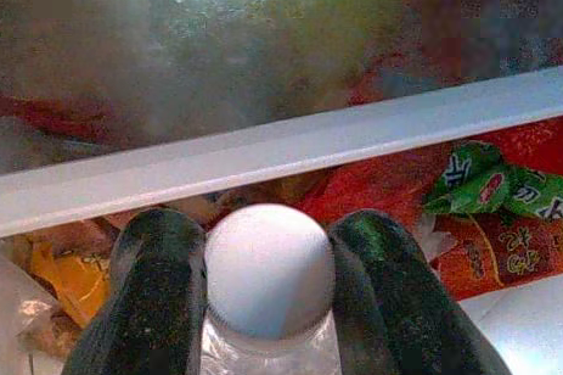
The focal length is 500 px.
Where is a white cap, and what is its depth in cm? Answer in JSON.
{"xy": [269, 255], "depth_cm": 9.6}
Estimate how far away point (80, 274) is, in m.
0.39
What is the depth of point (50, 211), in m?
0.26
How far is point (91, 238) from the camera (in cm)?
39.4
